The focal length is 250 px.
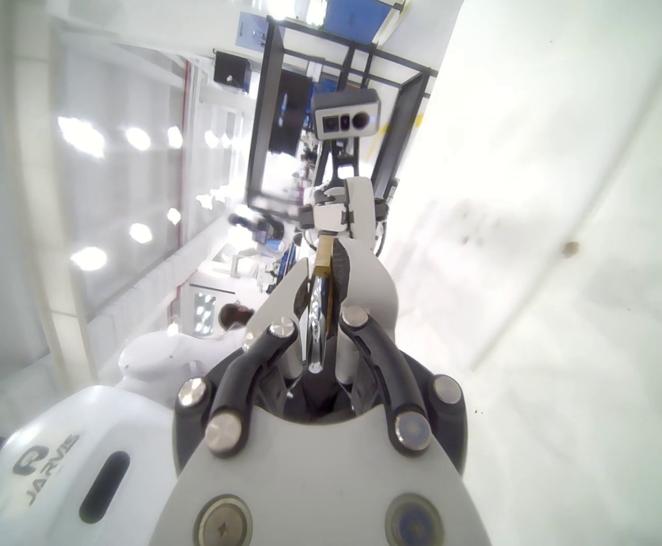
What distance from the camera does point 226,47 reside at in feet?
8.639

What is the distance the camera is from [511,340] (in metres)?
0.233

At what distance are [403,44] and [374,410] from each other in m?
3.703

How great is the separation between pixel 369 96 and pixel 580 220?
0.693 ft

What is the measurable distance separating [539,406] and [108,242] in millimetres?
4691

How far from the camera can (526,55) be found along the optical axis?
0.262 metres

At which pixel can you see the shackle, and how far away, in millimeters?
[315,316], 110 millimeters

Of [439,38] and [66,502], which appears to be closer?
[66,502]

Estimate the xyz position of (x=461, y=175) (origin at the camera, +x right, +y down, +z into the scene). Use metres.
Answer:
(0.181, -0.137, 0.350)

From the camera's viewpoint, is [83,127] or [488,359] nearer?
[488,359]

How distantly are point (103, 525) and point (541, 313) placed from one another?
17.40 inches

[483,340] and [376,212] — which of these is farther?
[483,340]

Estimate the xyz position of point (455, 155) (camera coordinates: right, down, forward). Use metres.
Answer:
(0.185, -0.177, 0.371)

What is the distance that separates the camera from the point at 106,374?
3.559m

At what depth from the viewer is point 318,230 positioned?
235 mm

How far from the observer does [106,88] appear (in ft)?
8.939

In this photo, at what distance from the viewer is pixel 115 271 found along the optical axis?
3.602m

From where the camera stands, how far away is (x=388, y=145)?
1391 millimetres
